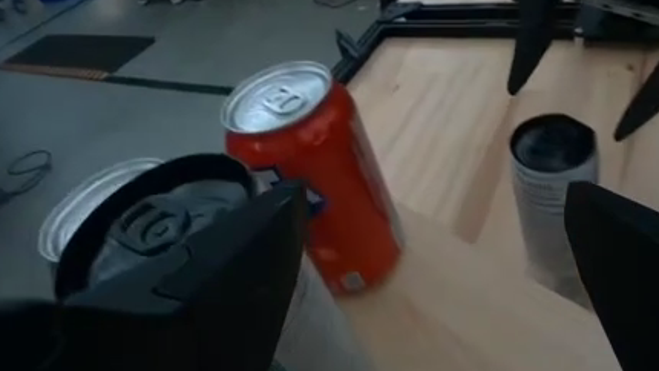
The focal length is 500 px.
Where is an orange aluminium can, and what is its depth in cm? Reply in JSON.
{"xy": [295, 131], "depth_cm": 21.7}
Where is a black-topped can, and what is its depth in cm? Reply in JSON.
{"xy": [554, 143], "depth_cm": 32.4}
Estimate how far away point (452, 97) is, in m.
0.64
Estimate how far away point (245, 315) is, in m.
0.07
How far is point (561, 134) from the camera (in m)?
0.33
